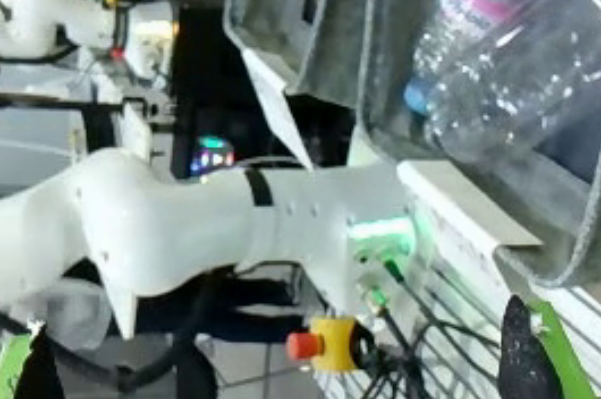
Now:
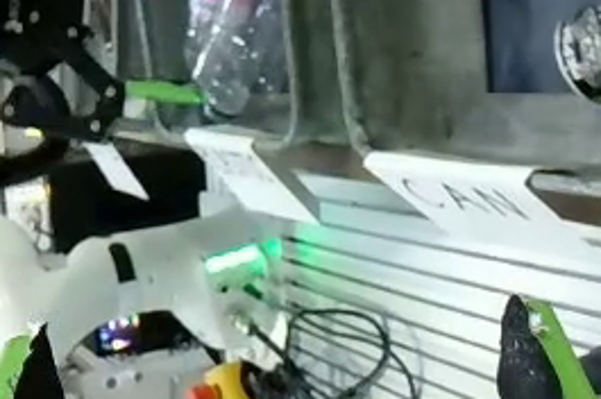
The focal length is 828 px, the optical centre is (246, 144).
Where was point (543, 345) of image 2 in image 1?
on the gripper
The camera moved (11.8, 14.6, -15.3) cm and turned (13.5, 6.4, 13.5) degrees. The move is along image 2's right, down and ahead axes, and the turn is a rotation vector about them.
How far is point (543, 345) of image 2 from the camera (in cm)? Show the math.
In image 1: it moves with the camera, so can't triangulate
Depth by eye ≈ 12.5 cm
